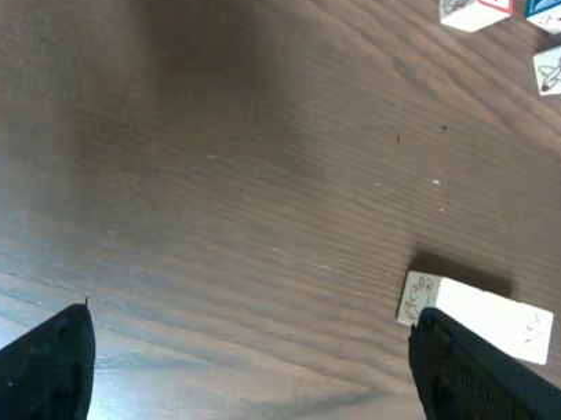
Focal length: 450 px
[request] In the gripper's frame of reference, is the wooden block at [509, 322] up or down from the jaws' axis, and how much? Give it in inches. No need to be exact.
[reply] 5 inches down.
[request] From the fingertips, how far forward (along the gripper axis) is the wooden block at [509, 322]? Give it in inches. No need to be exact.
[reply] Approx. 5 inches.
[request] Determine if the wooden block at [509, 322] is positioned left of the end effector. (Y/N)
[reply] N.
